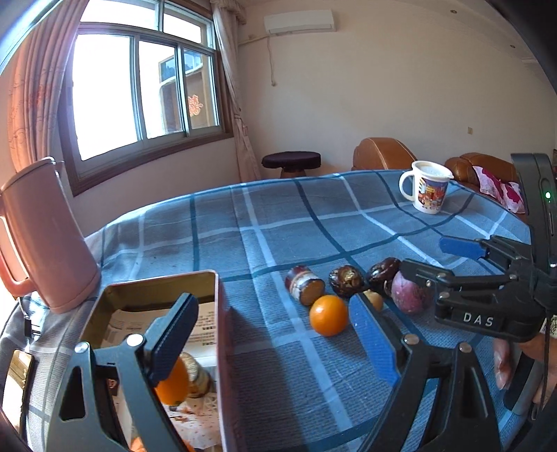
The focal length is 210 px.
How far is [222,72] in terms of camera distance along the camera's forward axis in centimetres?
172.2

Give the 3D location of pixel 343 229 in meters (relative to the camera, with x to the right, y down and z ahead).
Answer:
(0.119, -0.013, 0.342)

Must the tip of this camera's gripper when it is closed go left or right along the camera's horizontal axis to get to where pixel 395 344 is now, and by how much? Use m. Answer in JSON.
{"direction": "right", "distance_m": 0.049}

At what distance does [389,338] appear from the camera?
7.1 cm

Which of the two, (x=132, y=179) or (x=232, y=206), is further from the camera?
(x=132, y=179)

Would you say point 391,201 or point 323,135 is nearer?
point 391,201

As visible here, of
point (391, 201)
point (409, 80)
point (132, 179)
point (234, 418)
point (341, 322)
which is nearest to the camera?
point (234, 418)

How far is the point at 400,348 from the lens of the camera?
0.06 meters

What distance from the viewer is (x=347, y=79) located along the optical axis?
1.75 m

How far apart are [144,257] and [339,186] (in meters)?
0.39

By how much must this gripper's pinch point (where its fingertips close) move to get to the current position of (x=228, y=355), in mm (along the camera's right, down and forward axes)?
(-34, 60, 18)

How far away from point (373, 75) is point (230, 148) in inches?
72.37

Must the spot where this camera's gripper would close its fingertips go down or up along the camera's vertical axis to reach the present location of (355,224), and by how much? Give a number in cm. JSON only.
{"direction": "up", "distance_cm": 5.9}

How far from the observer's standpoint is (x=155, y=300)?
21.3 centimetres

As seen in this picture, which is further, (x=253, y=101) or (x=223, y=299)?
(x=253, y=101)

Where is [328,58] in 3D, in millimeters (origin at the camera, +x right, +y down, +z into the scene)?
(623, -1984, 1670)

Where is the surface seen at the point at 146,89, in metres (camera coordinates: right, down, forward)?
(-0.899, -1.062, 1.047)

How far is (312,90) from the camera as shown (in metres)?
1.94

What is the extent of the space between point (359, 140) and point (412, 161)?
1.21 metres

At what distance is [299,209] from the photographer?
378 millimetres

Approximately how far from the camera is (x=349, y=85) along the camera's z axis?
1785mm

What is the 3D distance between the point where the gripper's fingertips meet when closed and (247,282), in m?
0.13

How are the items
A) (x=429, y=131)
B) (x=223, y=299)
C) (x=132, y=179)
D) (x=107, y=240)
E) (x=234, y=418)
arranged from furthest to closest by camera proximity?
(x=429, y=131) → (x=132, y=179) → (x=107, y=240) → (x=223, y=299) → (x=234, y=418)

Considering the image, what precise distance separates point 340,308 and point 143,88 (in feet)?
5.55

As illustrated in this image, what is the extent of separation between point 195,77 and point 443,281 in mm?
2324

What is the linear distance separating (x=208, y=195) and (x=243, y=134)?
207.9 cm

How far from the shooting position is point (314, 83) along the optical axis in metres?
1.88
